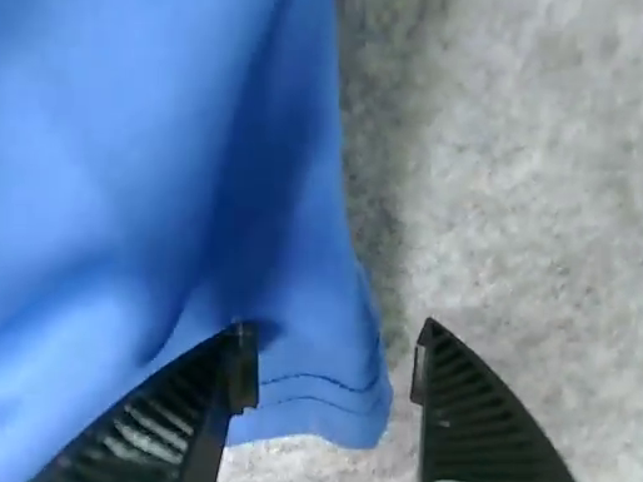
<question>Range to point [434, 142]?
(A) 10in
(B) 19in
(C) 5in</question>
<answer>C</answer>
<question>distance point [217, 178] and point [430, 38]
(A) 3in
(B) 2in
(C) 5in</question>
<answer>B</answer>
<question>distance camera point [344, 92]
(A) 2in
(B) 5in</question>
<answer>B</answer>
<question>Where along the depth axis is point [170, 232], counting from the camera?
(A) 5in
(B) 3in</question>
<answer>A</answer>
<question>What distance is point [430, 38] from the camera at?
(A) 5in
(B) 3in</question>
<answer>A</answer>
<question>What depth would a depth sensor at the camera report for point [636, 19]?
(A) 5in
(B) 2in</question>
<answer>A</answer>
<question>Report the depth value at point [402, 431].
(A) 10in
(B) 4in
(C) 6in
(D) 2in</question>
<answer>C</answer>
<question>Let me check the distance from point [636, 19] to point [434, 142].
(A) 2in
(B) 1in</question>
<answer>A</answer>
